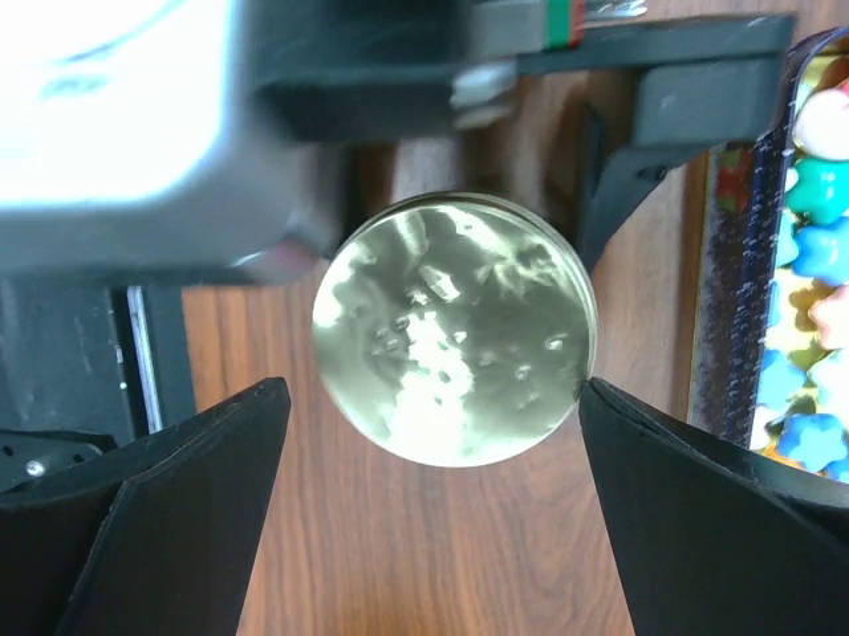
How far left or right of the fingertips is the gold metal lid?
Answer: 7 millimetres right.
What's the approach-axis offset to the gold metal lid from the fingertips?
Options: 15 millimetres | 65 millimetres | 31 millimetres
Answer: 15 millimetres
